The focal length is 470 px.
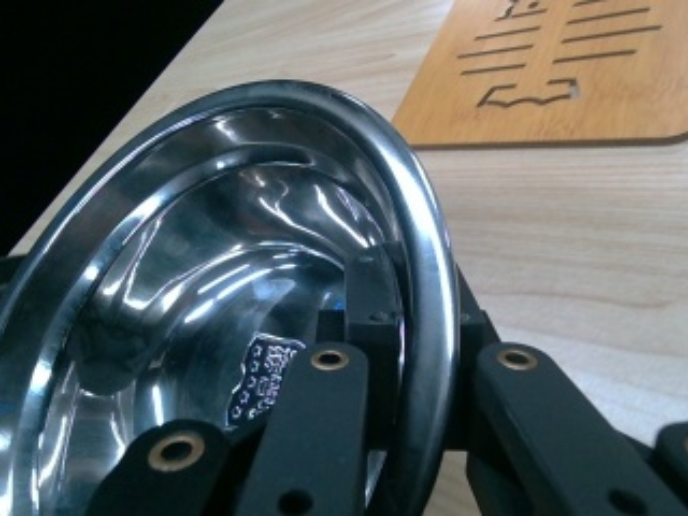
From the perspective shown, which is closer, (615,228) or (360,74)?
(615,228)

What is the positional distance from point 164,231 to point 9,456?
7.3cm

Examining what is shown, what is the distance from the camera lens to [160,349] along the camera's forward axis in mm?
152

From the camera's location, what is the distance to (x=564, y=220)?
173mm

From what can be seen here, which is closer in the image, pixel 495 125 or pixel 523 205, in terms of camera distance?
pixel 523 205

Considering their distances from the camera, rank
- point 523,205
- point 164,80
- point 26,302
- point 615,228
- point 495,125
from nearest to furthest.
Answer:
point 26,302
point 615,228
point 523,205
point 495,125
point 164,80

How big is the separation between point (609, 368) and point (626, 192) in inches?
2.72

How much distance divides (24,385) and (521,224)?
173 millimetres

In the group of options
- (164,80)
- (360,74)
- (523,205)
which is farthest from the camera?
(164,80)

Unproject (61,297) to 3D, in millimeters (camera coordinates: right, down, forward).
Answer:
(-86, 12, 145)

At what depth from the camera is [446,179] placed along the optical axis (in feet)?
0.705

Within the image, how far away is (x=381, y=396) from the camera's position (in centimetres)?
7.3

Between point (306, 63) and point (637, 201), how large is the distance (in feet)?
0.859

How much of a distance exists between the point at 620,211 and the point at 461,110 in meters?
0.097

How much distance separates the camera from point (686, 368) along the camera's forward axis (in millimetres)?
128

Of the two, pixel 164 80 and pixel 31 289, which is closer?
pixel 31 289

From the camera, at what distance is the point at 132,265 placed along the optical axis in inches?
6.07

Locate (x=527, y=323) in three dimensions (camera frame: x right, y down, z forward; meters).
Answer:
(0.063, 0.022, 0.158)

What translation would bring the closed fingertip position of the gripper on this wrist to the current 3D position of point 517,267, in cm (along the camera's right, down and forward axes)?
(5.2, -0.3, 6.0)

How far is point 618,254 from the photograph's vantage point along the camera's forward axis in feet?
0.512

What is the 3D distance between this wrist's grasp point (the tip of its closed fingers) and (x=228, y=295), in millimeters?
65

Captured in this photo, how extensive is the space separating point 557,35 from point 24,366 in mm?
262

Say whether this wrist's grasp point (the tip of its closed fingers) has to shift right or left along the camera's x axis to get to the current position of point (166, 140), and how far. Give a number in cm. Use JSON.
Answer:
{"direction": "left", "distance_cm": 6.3}

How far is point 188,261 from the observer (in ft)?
0.510

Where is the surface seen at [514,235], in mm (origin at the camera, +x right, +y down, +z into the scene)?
(67, -9, 180)

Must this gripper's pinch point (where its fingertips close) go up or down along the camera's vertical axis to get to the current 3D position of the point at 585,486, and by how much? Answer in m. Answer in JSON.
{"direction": "down", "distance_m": 0.017}

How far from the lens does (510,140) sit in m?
0.204
